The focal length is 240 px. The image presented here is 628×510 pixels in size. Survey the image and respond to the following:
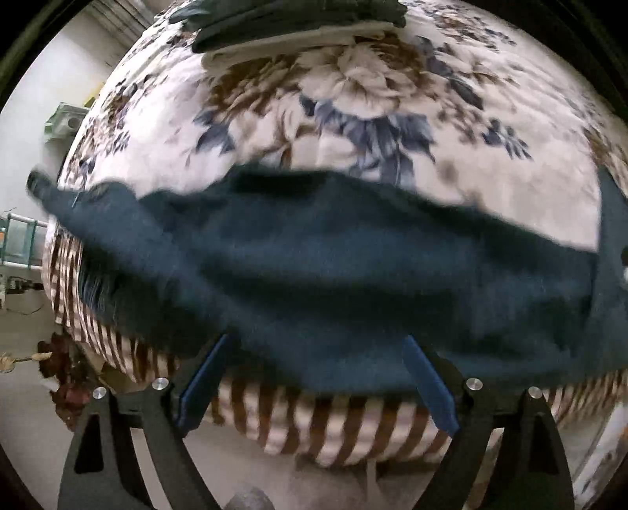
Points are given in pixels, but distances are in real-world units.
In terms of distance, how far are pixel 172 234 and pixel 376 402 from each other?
23.7 cm

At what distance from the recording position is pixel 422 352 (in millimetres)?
90

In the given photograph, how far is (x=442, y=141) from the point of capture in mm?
188

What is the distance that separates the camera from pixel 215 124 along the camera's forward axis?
233 millimetres

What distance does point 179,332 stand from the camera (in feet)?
0.606

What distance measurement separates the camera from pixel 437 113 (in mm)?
191

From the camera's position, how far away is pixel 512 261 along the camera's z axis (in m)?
0.157

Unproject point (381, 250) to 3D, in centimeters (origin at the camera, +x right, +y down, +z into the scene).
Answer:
(5.0, -1.2, 17.5)

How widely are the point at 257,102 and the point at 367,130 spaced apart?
13.5cm

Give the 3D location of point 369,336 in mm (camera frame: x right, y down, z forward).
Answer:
(41, 51, 168)

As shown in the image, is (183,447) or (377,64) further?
(377,64)

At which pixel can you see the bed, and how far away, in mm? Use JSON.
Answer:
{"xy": [345, 423], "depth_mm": 170}

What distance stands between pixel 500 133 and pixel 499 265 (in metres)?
0.156

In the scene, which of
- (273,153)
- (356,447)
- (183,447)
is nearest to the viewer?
(183,447)

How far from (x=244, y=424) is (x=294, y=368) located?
84mm

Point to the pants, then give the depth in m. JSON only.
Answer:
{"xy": [334, 251], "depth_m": 0.179}

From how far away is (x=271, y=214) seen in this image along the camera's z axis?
0.190 meters

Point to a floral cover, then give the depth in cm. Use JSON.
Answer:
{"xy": [353, 82], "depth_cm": 21.2}

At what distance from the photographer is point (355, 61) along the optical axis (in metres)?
0.217

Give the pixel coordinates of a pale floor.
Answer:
(28, 337)
